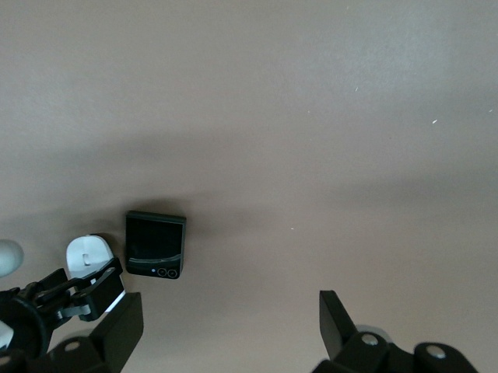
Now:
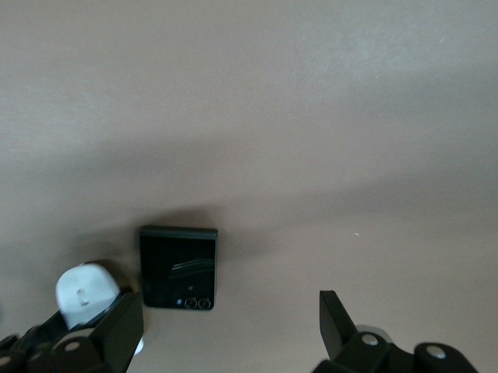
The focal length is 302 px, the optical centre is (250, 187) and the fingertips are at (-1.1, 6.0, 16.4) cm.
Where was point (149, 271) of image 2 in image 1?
[131, 246]
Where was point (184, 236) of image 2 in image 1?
[160, 221]
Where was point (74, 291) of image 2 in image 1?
[80, 255]
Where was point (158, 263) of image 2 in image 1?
[139, 240]
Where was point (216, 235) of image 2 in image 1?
[185, 220]
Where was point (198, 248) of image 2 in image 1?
[169, 230]
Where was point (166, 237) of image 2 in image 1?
[147, 220]
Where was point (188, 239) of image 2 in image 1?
[163, 223]
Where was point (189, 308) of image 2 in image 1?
[160, 276]
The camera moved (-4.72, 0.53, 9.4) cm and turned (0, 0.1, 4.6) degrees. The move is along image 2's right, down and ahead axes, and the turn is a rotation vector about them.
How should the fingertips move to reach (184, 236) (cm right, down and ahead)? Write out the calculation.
Match in image 1: (160, 221)
Lens distortion: small
Without the rotation = (160, 221) rotated by (0, -0.1, -4.6) degrees = (162, 228)
Parallax in x = 162 - 184 = -22 px
Pixels from centre = 162 - 250 = -88 px
Depth = (focal length · move right - pixels from centre · move ahead) / parallax = (302 · (-4.72) - (-88) · 9.4) / (-22) = (-1425.44 - (-827.2)) / (-22) = -598.24 / (-22) = 27.2 cm
Right of the camera = (x - centre x) · depth / focal length = (184 - 250) · 27.2 / 302 = -5.9 cm
Down from the camera = (y - centre y) · depth / focal length = (236 - 187) · 27.2 / 302 = 4.4 cm
Offset = (right, down, depth) - fingertips = (-5.9, 4.4, 27.2) - (-1.1, 6.0, 16.4) = (-4.8, -1.6, 10.8) cm
Would closing now pinch that exact spot? no
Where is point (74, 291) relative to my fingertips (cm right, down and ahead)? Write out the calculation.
Match in image 1: (80, 255)
Lens distortion: small
Without the rotation = (80, 255) rotated by (0, -0.1, -4.6) degrees = (85, 269)
Parallax in y = 269 - 291 = -22 px
Pixels from centre = 269 - 187 = 82 px
Depth = (focal length · move down - pixels from centre · move ahead) / parallax = (302 · 0.53 - 82 · 9.4) / (-22) = (160.06 - 770.8) / (-22) = -610.74 / (-22) = 27.8 cm
Right of the camera ≈ -16.5 cm
Down from the camera ≈ 9.7 cm
Offset = (right, down, depth) - fingertips = (-16.5, 9.7, 27.8) - (-1.1, 6.0, 16.4) = (-15.4, 3.7, 11.4) cm
Would closing now pinch that exact spot? no
